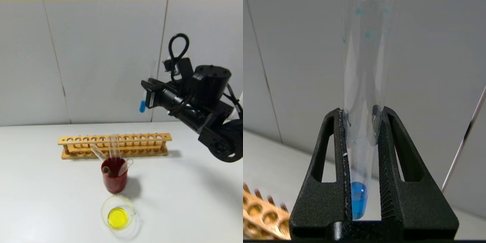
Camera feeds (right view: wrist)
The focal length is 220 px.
Question: Judge whether the surface at (x=443, y=168) lies more than 20 cm away from the camera. (Y/N)
Answer: Y

Question: What is the depth value of the surface at (x=433, y=166) in centimetres?
Answer: 40.6

Question: Taking 30 cm as the threshold, is the surface at (x=304, y=114) beyond it from the camera? (Y/N)
Answer: Y

Question: What's the camera depth reading for the surface at (x=268, y=13) in centimetres?
Answer: 35.5

Question: Depth estimate for the surface at (x=449, y=174), please. I need it in centimetres.
Answer: 40.3

Question: The surface at (x=423, y=209) to the surface at (x=268, y=13), how far in centimetres?
Answer: 39.3

Question: How far off is the surface at (x=255, y=221) from whoever took this picture in centimetres?
Answer: 30.2

Question: How far apart are the surface at (x=255, y=221) and the surface at (x=304, y=114) in real space, point to point in centimetres?
Answer: 22.9

